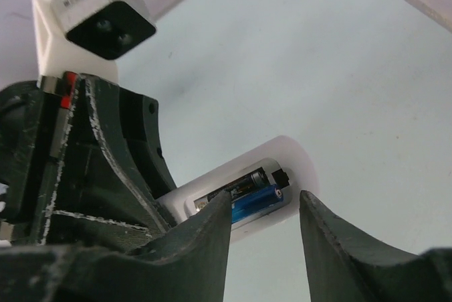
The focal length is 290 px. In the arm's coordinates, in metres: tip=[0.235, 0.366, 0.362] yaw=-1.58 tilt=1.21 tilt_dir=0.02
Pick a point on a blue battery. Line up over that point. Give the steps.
Blue battery: at (256, 201)
Where the gripper would land: (266, 197)
Gap right in the image ~ -0.006 m
Gap up in the image ~ -0.002 m
Image right, in the arm's axes = (cos(yaw), sin(yaw)) = (cos(-1.58), sin(-1.58)) = (-0.009, -1.000)
Image up, in the arm's axes = (-sin(yaw), cos(yaw)) = (1.000, -0.009)
Move = gap right * image right + gap up * image up = -0.006 * (-0.009, -1.000) + (-0.002) * (1.000, -0.009) = (-0.002, 0.006) m
New position = tip + move = (0.235, 0.366) + (-0.002, 0.006) = (0.233, 0.372) m
Distance to move = sqrt((-0.002)**2 + 0.006**2) = 0.006 m
Already lined up (within 0.02 m)? 0.006 < 0.02, so yes
